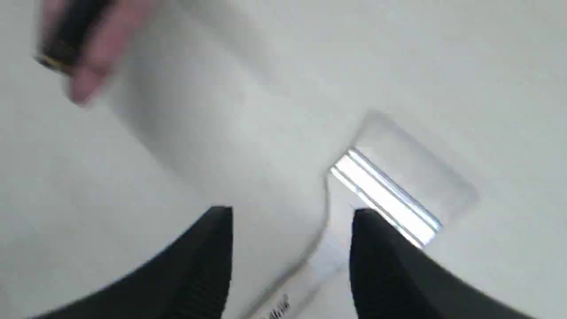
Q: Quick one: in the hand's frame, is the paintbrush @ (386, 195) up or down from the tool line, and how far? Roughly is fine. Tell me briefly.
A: Move 3 inches down.
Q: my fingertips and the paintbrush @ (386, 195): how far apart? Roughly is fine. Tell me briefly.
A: Measured from the fingertips, the paintbrush @ (386, 195) is 8 inches away.
